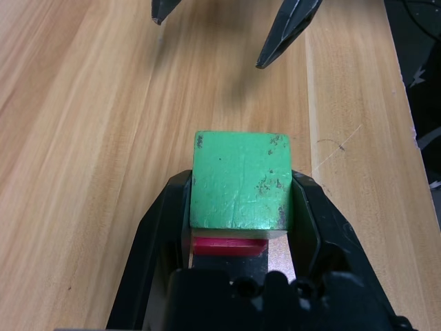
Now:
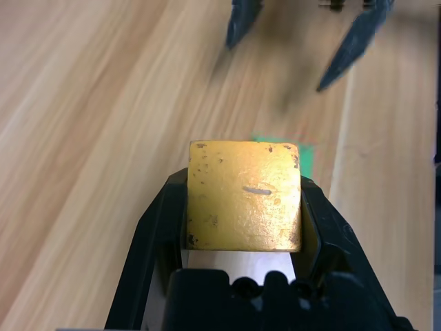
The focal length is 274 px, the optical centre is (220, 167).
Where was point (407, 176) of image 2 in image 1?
[394, 164]
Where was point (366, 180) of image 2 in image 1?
[351, 175]
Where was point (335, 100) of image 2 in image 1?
[297, 89]
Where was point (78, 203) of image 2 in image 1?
out of view
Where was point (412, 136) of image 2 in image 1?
[388, 117]
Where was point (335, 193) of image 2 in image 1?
hidden
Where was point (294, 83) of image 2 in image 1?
[248, 76]
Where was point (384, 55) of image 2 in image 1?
[340, 35]
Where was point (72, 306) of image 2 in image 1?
out of view
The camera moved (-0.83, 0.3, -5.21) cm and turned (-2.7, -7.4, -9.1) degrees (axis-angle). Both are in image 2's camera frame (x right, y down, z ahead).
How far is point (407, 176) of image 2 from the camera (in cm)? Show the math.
Same point in image 1: (394, 164)
Lens distortion: small
Without the rotation = (394, 164) rotated by (2.7, 7.4, 9.1) degrees = (447, 183)
Disparity in x = 447 − 407 = 40 px
Pixels from centre = 447 − 220 = 227 px
Depth = (focal length × move right − pixels from centre × move ahead) ÷ disparity = (274 × (-0.83) − 227 × (-5.21)) ÷ 40 = (-227.42 − (-1182.67)) ÷ 40 = 955.25 ÷ 40 = 23.9 cm
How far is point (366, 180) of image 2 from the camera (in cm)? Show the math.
Same point in image 1: (351, 175)
Lens distortion: small
Without the rotation = (351, 175) rotated by (2.7, 7.4, 9.1) degrees = (395, 187)
Disparity in x = 395 − 366 = 29 px
Pixels from centre = 395 − 220 = 175 px
Depth = (focal length × move right − pixels from centre × move ahead) ÷ disparity = (274 × (-0.83) − 175 × (-5.21)) ÷ 29 = (-227.42 − (-911.75)) ÷ 29 = 684.33 ÷ 29 = 23.6 cm
